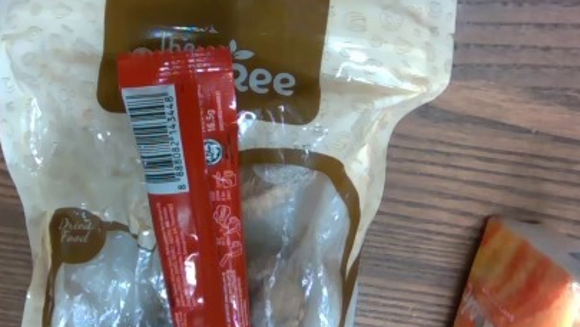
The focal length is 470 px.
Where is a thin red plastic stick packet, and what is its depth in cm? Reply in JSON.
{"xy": [174, 83], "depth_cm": 13.3}
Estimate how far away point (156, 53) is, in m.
0.132
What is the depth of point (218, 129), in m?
0.138
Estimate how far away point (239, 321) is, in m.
0.160
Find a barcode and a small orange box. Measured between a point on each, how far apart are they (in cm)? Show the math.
Barcode: pixel (152, 109), depth ≈ 13.5 cm
Small orange box: pixel (549, 297), depth ≈ 14.2 cm
Offset across the image ≈ 13.3 cm
Depth offset = 14.2 - 13.5 = 0.7 cm
Straight-line distance = √(offset across the image² + depth offset²) = √(13.3² + 0.7²) = 13.3 cm
